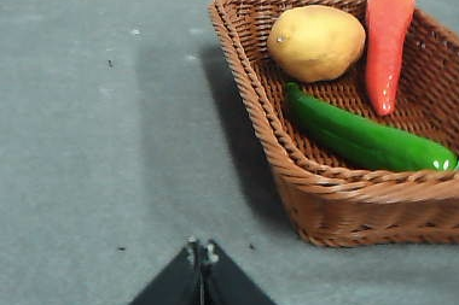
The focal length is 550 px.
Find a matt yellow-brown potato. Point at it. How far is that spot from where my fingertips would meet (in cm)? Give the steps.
Where the fingertips would meet: at (202, 258), depth ≈ 13.3 cm
Matt yellow-brown potato: at (317, 41), depth ≈ 43.7 cm
Ahead = object depth - fingertip depth = 43.7 - 13.3 = 30.4 cm
Right of the fingertips ≈ 9.1 cm
Down from the fingertips ≈ -11.2 cm
Distance = √(ahead² + right² + down²) = √(30.4² + 9.1² + (-11.2)²) = 33.7 cm
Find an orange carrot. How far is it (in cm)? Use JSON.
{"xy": [387, 44], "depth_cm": 45.2}
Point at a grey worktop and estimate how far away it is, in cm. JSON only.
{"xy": [1, 148], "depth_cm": 37.7}
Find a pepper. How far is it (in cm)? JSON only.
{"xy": [365, 135], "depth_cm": 35.2}
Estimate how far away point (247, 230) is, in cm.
32.6
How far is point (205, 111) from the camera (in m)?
0.44
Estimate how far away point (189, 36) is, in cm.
57.4
